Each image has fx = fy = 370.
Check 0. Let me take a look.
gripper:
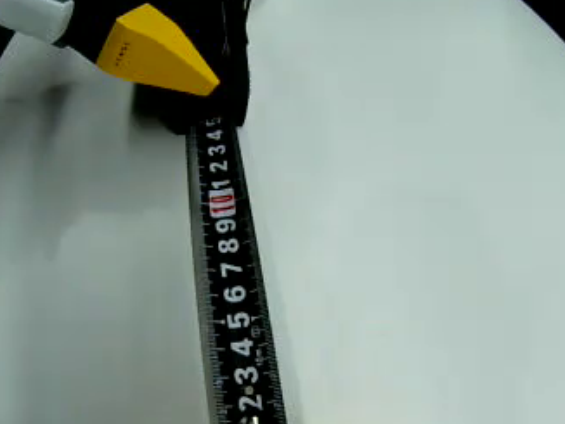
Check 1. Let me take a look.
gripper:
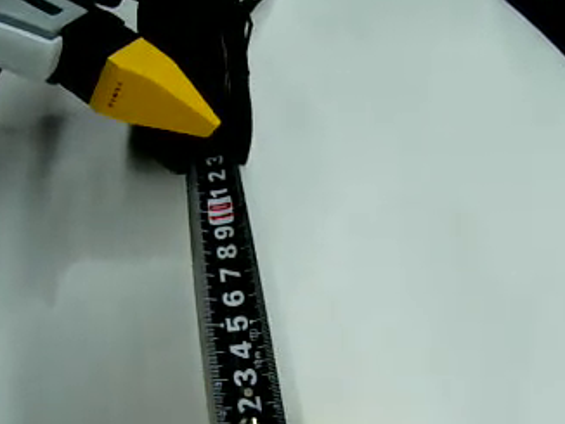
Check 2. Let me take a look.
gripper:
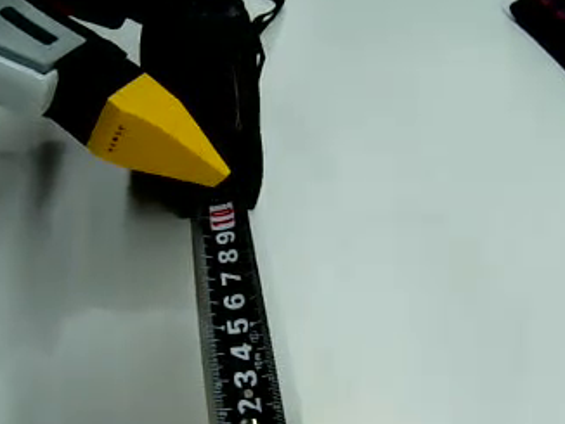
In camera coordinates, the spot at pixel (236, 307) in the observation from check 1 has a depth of 122 mm.
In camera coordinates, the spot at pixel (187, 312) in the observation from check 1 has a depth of 144 mm.
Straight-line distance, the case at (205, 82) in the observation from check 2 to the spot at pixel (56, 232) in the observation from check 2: 114 mm.
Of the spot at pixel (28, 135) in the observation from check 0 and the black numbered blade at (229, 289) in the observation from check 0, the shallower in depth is the black numbered blade at (229, 289) in the observation from check 0.
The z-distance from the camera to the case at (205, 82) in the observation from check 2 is 135 mm.
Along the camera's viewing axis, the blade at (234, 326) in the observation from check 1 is 119 mm out.
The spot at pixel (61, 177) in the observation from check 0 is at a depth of 176 mm.
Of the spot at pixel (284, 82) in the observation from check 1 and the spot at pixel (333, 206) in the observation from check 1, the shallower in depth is the spot at pixel (333, 206) in the observation from check 1.
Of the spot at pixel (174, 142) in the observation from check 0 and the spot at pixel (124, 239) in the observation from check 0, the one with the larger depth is the spot at pixel (174, 142) in the observation from check 0.
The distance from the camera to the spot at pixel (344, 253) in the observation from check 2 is 160 mm.
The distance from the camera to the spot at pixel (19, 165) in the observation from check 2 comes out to 198 mm.
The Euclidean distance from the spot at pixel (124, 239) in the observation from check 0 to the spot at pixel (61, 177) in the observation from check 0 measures 62 mm.
